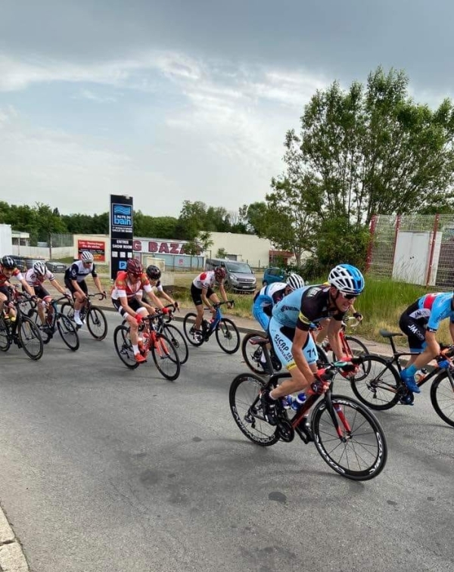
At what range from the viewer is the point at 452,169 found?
53.9ft

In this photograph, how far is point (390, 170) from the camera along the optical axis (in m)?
16.5

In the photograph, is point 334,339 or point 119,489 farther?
point 334,339

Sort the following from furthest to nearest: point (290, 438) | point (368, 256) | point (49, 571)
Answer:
1. point (368, 256)
2. point (290, 438)
3. point (49, 571)

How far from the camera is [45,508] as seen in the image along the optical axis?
9.55ft

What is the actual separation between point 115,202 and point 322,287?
1637 centimetres

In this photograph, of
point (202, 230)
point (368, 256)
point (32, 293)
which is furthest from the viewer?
point (202, 230)

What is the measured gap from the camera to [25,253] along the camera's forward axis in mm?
50469

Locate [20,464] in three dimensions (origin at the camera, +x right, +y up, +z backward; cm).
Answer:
(-191, -166, -354)

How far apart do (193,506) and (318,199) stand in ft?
52.9

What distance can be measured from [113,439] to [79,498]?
1.03 metres

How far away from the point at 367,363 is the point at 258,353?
189cm

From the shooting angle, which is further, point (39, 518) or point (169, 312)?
point (169, 312)

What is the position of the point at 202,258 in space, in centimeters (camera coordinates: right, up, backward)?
(-331, 372, -5125)

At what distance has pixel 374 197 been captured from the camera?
16922mm

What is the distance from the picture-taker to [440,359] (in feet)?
14.7

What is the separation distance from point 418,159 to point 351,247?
512 centimetres

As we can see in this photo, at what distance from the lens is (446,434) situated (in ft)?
14.3

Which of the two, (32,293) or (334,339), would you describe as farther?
(32,293)

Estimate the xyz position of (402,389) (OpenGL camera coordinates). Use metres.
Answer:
(2.22, -1.31, -4.82)

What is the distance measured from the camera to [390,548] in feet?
8.45

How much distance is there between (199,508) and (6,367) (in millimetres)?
5217

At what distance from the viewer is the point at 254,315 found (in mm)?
6312
